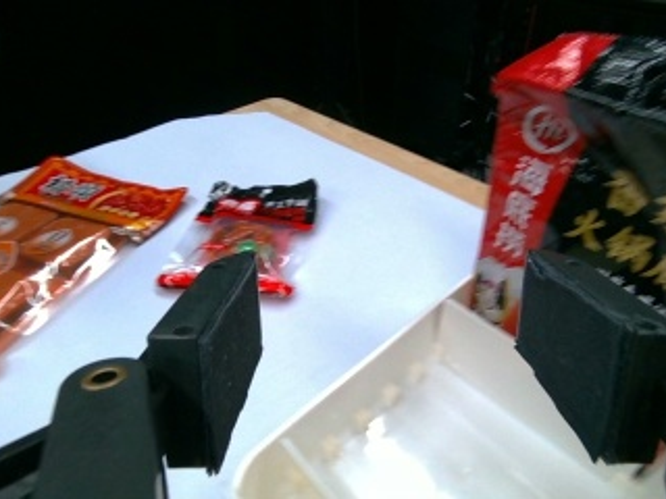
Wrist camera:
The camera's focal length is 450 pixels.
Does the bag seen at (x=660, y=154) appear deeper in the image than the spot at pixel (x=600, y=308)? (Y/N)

Y

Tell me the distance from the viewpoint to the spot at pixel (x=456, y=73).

about 62.5 in

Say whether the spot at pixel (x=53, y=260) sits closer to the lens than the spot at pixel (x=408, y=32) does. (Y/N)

Y

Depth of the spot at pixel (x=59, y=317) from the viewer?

about 14.3 in

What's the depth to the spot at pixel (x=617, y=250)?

about 8.0 in

